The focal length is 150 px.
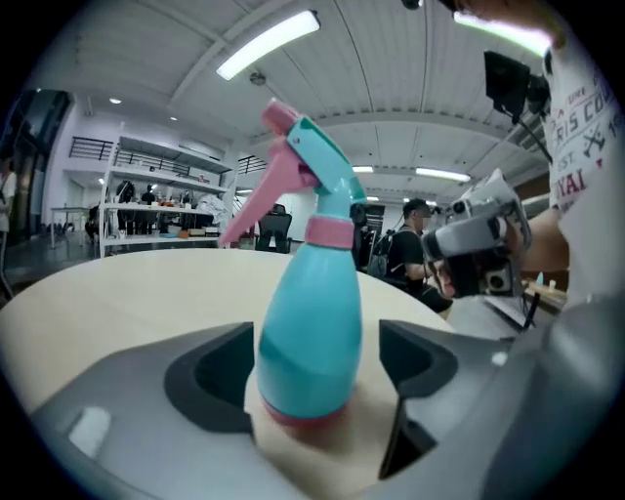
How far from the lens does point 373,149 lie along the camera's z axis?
272.0cm

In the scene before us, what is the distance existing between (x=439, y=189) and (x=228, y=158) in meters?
5.868

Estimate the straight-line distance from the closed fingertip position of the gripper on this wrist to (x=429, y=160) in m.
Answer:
4.052

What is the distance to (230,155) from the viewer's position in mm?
2406

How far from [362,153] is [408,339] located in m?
3.829

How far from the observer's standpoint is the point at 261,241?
2155mm

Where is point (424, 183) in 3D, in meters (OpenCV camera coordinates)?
(3.217, -2.010, 3.597)

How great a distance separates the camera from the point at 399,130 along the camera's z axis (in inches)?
75.15

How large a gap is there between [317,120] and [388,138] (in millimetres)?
1335

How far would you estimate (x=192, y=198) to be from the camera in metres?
4.193

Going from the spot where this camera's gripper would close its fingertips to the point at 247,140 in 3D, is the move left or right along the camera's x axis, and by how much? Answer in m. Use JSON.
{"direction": "left", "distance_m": 1.518}

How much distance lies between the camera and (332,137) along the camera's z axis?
2.519m

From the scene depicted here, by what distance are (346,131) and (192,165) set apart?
9.128ft

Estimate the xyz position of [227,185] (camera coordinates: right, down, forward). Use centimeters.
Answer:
(-161.6, -118.4, 230.3)

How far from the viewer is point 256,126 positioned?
2.294 meters

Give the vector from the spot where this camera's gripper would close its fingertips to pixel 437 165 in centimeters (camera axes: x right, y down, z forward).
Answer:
(280.4, -203.6, 247.0)

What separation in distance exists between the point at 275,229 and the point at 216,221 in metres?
1.014

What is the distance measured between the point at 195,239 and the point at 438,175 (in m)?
4.547

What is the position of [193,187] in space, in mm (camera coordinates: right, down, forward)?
(-1923, -996, 1815)

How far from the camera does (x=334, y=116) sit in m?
1.898

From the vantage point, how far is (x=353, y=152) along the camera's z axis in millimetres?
2996
